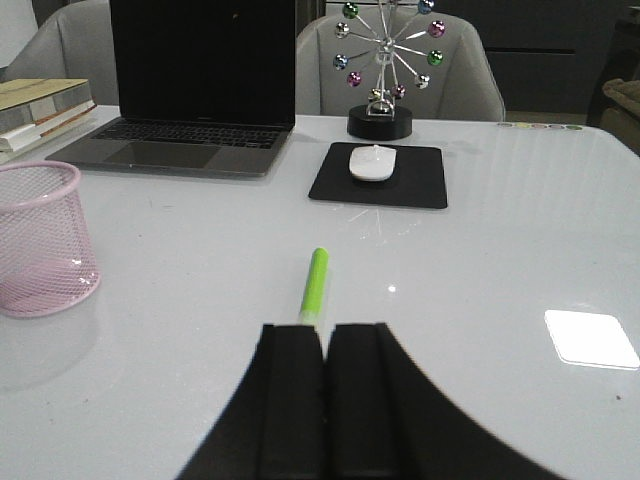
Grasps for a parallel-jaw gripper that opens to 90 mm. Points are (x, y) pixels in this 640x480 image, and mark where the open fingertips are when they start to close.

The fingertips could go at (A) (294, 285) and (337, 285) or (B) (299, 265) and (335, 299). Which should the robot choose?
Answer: A

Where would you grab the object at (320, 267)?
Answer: [[295, 283], [336, 286]]

